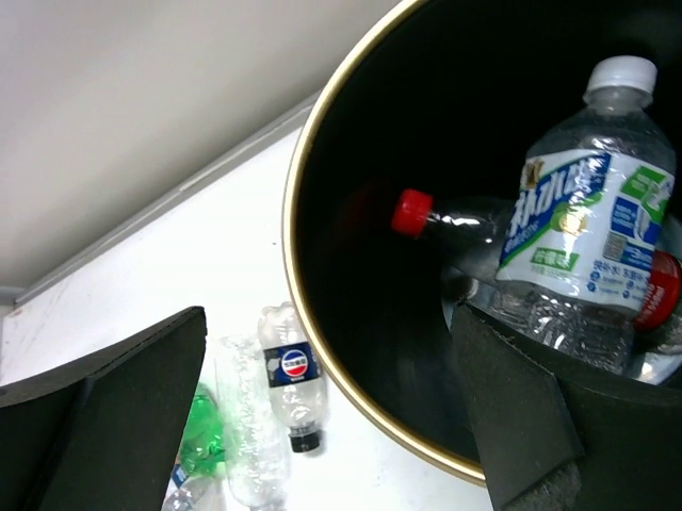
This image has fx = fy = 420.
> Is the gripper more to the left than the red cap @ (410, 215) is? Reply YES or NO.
YES
